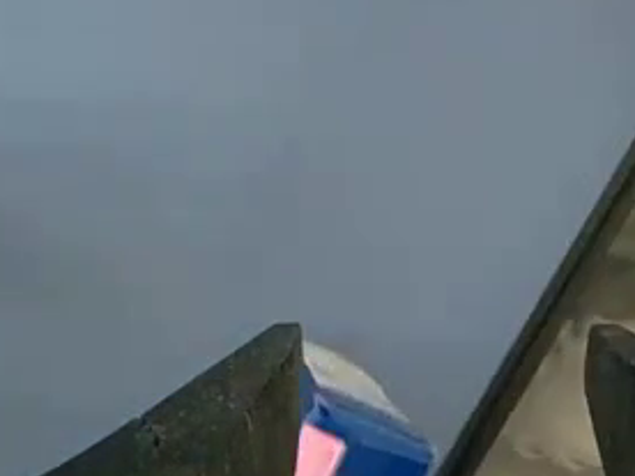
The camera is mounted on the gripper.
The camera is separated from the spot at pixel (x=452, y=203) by 0.354 metres.
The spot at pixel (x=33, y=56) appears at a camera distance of 0.313 metres.
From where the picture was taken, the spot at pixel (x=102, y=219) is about 0.326 metres away.
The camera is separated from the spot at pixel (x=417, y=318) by 0.357 metres.
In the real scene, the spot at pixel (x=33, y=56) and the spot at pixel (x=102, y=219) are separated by 0.072 metres, point to point.
